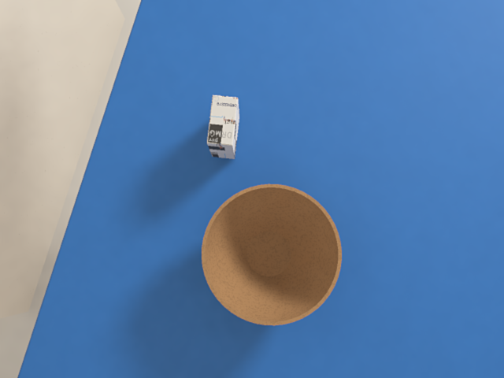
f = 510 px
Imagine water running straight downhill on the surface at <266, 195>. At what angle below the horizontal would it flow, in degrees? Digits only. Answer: 69
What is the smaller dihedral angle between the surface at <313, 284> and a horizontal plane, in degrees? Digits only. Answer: 62
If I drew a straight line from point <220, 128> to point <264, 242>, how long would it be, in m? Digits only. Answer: 0.133
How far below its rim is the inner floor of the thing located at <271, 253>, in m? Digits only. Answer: 0.067
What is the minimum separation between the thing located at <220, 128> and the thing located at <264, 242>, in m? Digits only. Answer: 0.043
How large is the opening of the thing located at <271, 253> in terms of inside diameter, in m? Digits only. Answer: 0.123
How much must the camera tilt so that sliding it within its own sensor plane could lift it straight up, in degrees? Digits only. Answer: 82
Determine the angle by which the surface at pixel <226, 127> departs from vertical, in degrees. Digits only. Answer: 90
